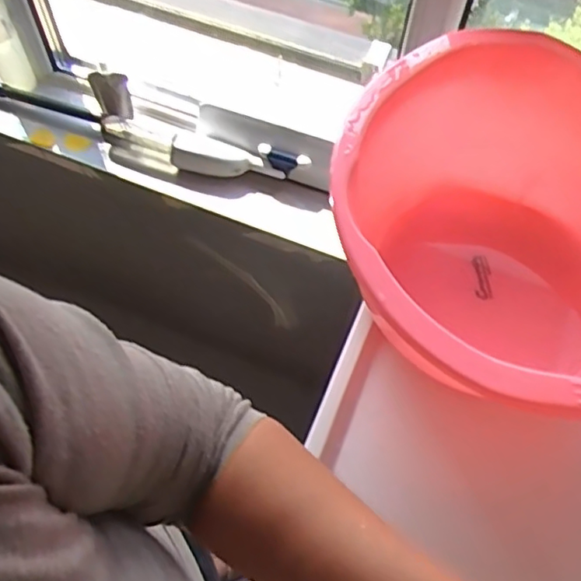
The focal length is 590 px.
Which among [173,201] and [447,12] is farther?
[173,201]

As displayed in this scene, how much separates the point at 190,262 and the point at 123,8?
659 millimetres

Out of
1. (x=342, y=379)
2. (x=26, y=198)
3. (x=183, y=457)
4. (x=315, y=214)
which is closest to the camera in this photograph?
(x=183, y=457)

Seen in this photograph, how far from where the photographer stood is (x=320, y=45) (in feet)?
5.099

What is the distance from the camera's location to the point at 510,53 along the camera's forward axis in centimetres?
55.5

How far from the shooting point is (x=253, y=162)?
104.4cm

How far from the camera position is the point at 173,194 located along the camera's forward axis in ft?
3.563

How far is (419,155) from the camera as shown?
2.022 feet

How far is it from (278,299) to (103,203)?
40.8 centimetres

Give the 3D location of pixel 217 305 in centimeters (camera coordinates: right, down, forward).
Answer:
(-16.3, 3.3, 131.8)

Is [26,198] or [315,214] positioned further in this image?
[26,198]

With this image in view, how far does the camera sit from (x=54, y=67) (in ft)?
4.015

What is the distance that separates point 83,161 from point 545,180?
833 mm

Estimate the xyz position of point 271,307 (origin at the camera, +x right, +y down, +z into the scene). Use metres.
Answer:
(-0.043, 0.038, 1.302)

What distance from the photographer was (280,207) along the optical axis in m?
1.090

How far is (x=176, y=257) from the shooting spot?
123.8 centimetres

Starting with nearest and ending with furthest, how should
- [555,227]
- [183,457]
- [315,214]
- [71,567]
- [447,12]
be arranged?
[71,567], [183,457], [555,227], [447,12], [315,214]

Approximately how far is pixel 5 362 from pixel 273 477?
17.5 centimetres

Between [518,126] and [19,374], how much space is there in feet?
1.808

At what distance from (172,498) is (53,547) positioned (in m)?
0.110

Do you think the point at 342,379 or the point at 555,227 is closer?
the point at 342,379

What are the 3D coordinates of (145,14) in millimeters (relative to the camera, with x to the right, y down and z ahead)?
(-337, -642, 1400)

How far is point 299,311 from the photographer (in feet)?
4.269
